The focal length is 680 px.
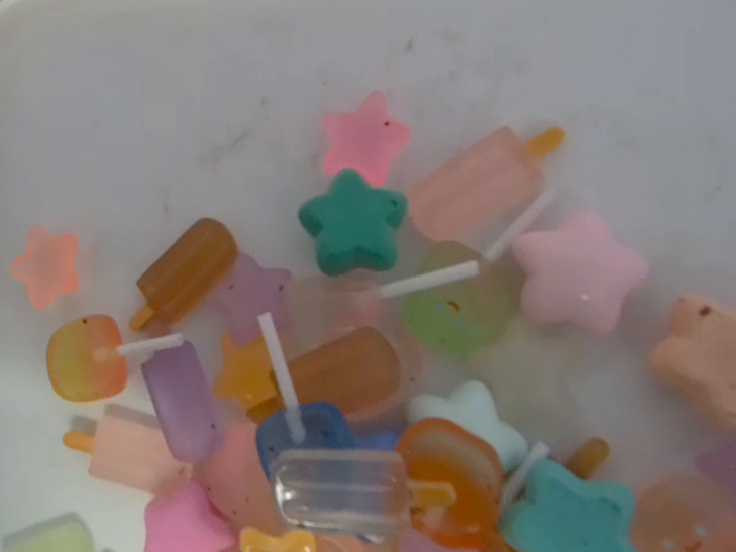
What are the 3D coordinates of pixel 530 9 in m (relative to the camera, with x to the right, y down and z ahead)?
(0.034, -0.059, 0.178)

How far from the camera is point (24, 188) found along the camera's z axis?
179 mm

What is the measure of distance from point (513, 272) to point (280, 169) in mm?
58

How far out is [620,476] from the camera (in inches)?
6.64

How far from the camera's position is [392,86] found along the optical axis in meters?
0.178

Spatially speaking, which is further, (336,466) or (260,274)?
(260,274)

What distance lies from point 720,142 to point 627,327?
4.1 cm

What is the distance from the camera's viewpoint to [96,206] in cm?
17.8

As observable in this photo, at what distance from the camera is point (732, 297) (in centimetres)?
17.3

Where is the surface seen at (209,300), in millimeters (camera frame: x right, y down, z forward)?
(-41, 6, 174)

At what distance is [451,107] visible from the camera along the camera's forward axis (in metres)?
0.178

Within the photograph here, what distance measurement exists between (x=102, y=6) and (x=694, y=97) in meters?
0.144

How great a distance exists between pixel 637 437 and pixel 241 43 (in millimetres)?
123

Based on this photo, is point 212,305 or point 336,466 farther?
point 212,305

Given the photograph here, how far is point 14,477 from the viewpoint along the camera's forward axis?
17.3 centimetres

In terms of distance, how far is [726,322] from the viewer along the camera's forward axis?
0.528 feet

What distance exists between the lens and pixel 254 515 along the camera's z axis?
16.2 centimetres

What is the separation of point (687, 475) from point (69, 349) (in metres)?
0.138

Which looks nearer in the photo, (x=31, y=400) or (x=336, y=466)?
(x=336, y=466)

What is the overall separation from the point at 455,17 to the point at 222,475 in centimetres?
11.8

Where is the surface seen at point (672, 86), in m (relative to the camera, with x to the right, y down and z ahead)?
(0.060, -0.039, 0.176)
